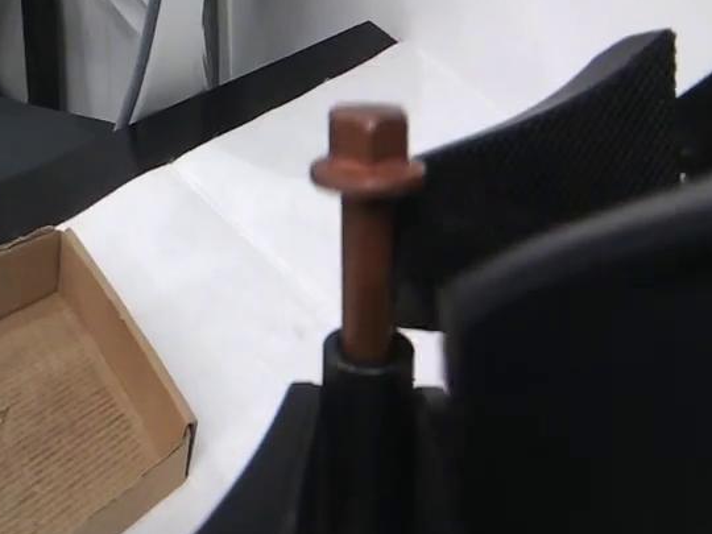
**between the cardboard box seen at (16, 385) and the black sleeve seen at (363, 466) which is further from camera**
cardboard box

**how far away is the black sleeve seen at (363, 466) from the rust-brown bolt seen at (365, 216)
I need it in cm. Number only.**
3.9

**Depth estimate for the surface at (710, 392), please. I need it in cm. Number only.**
6.9

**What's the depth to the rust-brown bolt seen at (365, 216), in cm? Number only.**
9.4

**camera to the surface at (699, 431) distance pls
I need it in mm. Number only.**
71

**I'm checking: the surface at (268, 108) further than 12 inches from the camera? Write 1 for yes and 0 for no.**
1

